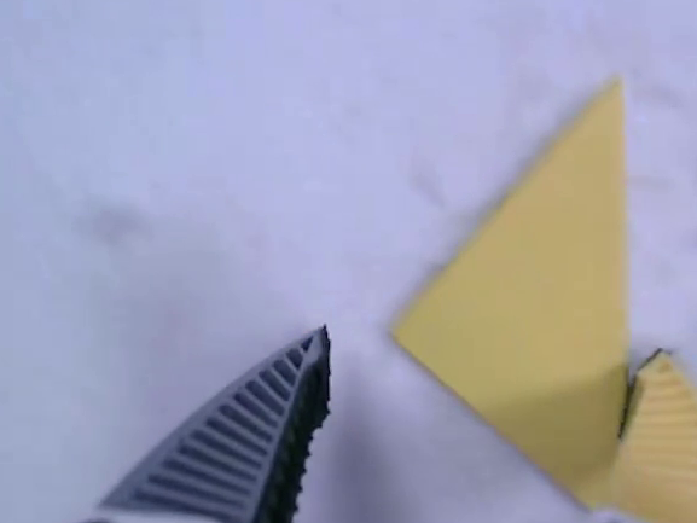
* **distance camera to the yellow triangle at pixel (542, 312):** 0.115m
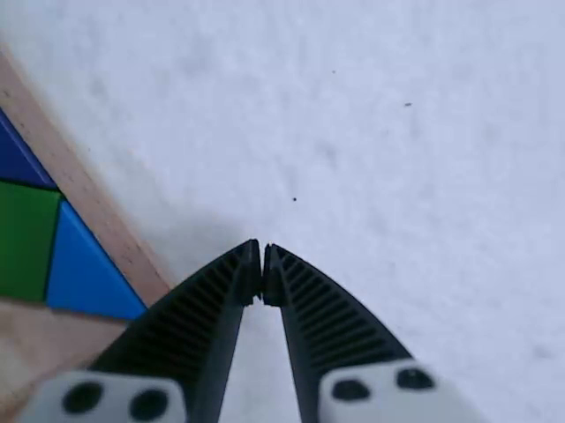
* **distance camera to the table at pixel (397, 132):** 0.144m
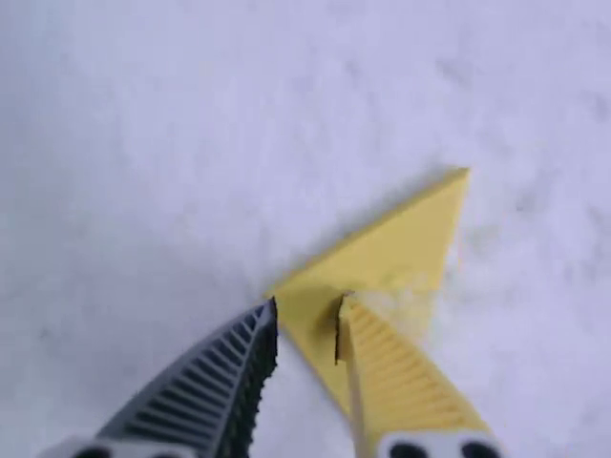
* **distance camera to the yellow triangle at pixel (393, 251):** 0.127m
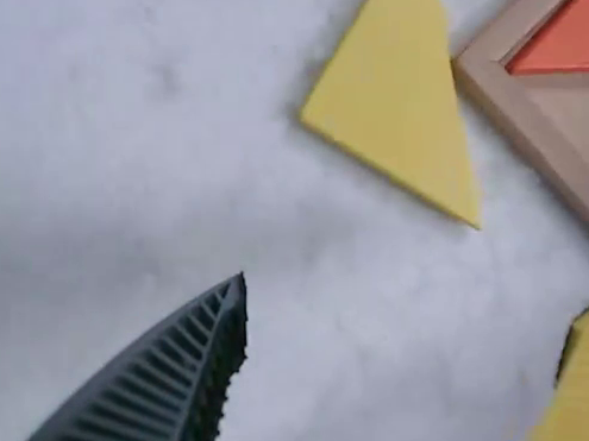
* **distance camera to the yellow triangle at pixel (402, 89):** 0.169m
